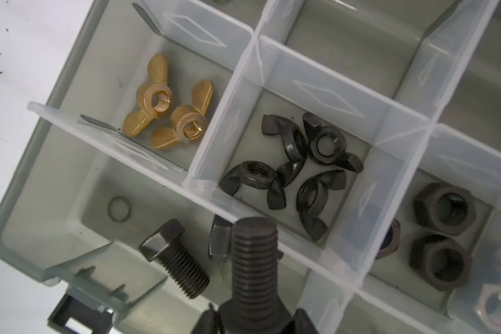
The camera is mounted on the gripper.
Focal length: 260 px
Prompt: If the wrist rolled 180 degrees so the camera is upside down, would the black nut at pixel 443,203 show up to the left or right of the brass nut at pixel 155,96?
Response: left

Prompt: If the brass nut at pixel 155,96 were moved slightly leftward in the frame, would it get farther from the black nut at pixel 443,203 in the image?
Response: yes

Prompt: Suppose the picture is drawn on a screen starting at its top row. Which shows up first, the brass nut at pixel 155,96 or the black nut at pixel 443,203?
Response: the brass nut

